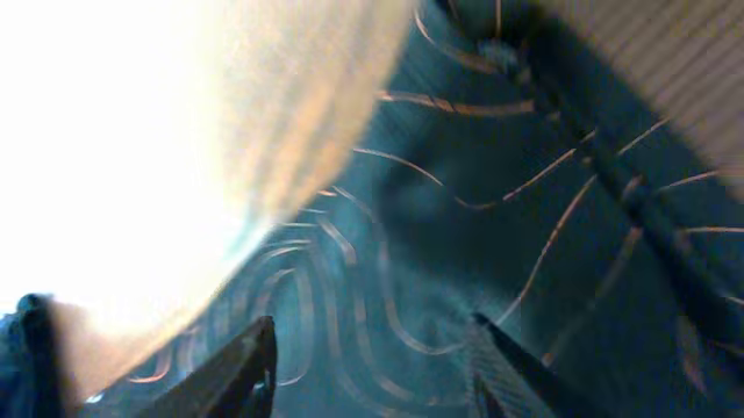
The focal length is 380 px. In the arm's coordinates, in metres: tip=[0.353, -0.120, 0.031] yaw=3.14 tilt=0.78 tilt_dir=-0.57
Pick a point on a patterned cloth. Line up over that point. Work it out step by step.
Patterned cloth: pixel (465, 232)
Spot straight below the gripper: (451, 305)
Error right in the picture ≈ 0.005 m
Error up in the picture ≈ 0.025 m
Picture right, in the arm's axes = (cos(yaw), sin(yaw)) = (cos(3.14), sin(3.14)) = (-1.000, 0.002)
Picture up, in the arm's axes = (-sin(yaw), cos(yaw)) = (-0.002, -1.000)
Move = error right × picture right + error up × picture up = 0.005 × (-1.000, 0.002) + 0.025 × (-0.002, -1.000) = (-0.005, -0.025) m
Goal = tip + move = (0.353, -0.120) + (-0.005, -0.025) = (0.348, -0.145) m
Distance to move = √((-0.005)² + (-0.025)²) = 0.025 m
Lined up before the move (within 0.02 m)? 0.025 ≥ 0.02, so no
